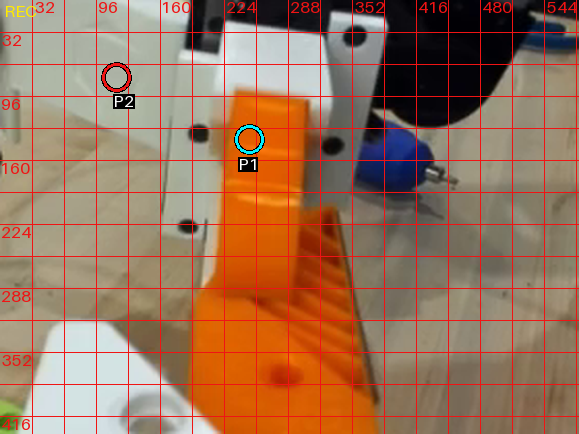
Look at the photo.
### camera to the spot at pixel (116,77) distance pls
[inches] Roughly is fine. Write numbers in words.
Nine inches.

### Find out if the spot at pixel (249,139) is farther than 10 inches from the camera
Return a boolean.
False

